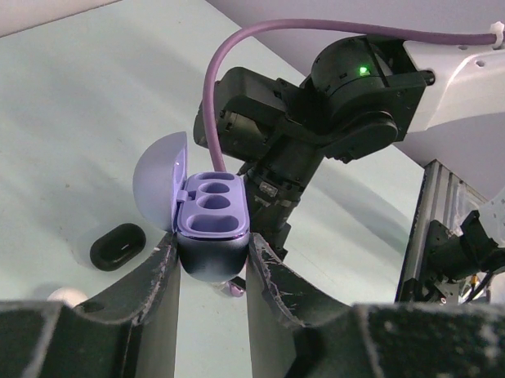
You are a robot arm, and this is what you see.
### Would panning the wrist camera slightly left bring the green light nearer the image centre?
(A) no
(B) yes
A

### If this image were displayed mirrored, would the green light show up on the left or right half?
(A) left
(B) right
A

